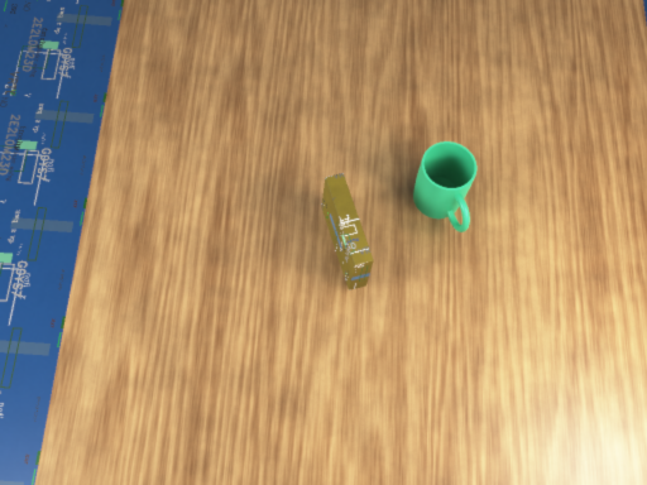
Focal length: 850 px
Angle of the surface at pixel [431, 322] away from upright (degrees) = 90
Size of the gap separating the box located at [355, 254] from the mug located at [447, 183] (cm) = 10.4
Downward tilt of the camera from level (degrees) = 66
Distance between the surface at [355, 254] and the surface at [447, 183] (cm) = 22.7
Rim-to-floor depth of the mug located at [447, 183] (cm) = 8.9
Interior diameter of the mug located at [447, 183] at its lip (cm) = 6.9
